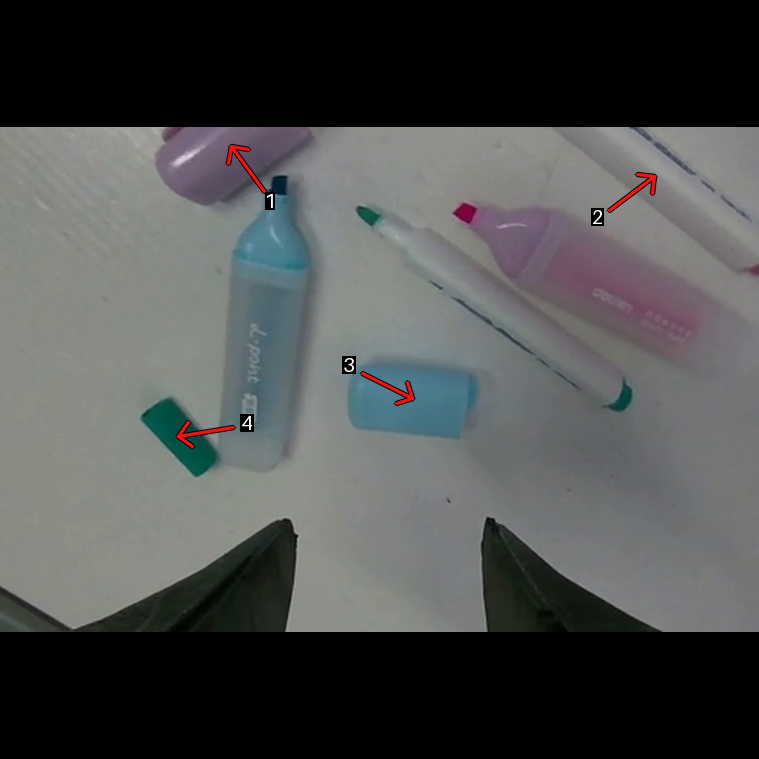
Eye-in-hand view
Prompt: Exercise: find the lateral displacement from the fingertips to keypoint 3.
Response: 0.7cm right

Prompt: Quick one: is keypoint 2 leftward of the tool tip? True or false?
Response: false

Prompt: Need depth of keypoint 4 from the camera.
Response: 22.3cm

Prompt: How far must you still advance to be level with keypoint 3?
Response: 6.5cm

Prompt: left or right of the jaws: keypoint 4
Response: left

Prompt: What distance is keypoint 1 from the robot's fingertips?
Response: 11.3cm

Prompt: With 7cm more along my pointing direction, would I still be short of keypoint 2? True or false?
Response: true

